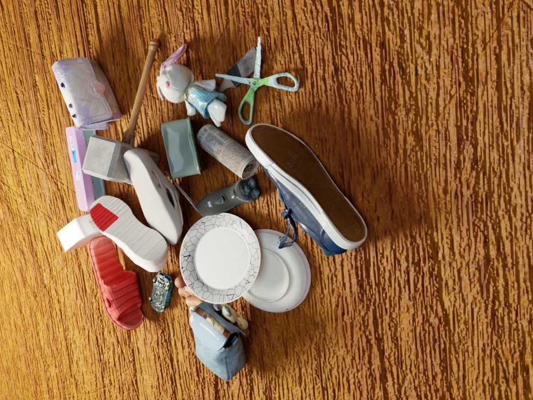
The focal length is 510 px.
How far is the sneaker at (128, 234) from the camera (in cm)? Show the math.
Edge pixels: (94, 201), (166, 265)
Actual span across the line of sight ~ 22.7 cm
Span in the image = sqrt((166 - 94)**2 + (265 - 201)**2) = 96 px
Distance = focal length * actual span / span in the image = 510 * 22.7 / 96 = 120.6 cm
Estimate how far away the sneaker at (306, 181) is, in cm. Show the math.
Edge pixels: (254, 124), (348, 250)
Actual span across the line of sight ~ 29.8 cm
Span in the image = sqrt((348 - 254)**2 + (250 - 124)**2) = 157 px
Distance = focal length * actual span / span in the image = 510 * 29.8 / 157 = 96.8 cm
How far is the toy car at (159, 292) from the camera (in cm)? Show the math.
Edge pixels: (165, 273), (156, 311)
Actual span across the line of sight ~ 9.4 cm
Span in the image = sqrt((165 - 156)**2 + (311 - 273)**2) = 39 px
Distance = focal length * actual span / span in the image = 510 * 9.4 / 39 = 122.9 cm
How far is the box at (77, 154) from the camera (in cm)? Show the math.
Edge pixels: (73, 126), (88, 211)
Actual span across the line of sight ~ 21.4 cm
Span in the image = sqrt((88 - 73)**2 + (211 - 126)**2) = 86 px
Distance = focal length * actual span / span in the image = 510 * 21.4 / 86 = 126.9 cm
